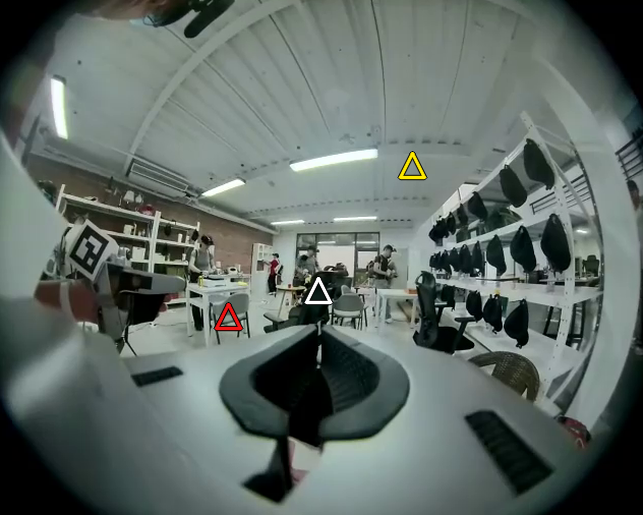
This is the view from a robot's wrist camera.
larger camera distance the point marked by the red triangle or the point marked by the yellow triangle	point marked by the yellow triangle
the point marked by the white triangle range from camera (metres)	1.35
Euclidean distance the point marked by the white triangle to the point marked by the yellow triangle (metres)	2.56
